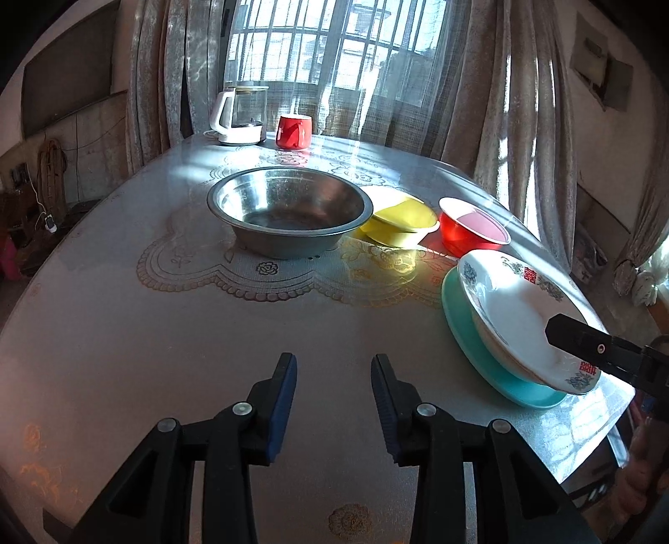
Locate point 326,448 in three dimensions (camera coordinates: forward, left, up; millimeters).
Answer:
(138, 3, -96)

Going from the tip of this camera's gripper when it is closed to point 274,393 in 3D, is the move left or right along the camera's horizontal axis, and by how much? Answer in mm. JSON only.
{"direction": "left", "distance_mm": 20}

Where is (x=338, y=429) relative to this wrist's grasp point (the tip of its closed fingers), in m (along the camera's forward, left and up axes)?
(0.017, -0.004, -0.053)

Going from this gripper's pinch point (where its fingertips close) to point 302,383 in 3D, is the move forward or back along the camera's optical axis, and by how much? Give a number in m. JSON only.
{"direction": "forward", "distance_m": 0.037}

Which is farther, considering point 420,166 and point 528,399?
point 420,166

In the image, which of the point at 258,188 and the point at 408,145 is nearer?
the point at 258,188

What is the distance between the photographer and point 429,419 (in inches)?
2.74

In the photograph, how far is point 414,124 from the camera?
37.06 inches

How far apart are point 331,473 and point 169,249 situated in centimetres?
26.3

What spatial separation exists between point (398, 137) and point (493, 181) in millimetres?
468

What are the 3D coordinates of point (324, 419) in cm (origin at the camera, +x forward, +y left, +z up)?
(15.2, 0.5, -8.2)

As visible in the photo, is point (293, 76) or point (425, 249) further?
point (293, 76)

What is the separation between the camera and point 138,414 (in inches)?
4.79

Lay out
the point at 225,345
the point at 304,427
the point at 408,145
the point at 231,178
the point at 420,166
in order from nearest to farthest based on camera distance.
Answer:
the point at 304,427
the point at 225,345
the point at 231,178
the point at 420,166
the point at 408,145

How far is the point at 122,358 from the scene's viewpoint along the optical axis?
14.5 centimetres

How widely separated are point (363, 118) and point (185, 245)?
3.322 ft

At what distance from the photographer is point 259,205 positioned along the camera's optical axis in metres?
0.29

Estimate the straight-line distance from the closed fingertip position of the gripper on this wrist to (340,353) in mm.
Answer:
61

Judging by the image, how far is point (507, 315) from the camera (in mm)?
233

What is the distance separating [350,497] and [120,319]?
0.23m

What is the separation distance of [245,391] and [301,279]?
0.12 meters

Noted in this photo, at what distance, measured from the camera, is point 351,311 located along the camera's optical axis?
0.22 m

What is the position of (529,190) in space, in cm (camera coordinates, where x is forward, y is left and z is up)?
(82.0, -87.7, 45.4)

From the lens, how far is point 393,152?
0.75 meters

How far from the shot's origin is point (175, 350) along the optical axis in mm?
163

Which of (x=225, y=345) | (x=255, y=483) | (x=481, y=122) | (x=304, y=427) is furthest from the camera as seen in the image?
(x=481, y=122)

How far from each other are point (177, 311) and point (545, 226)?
1.50m
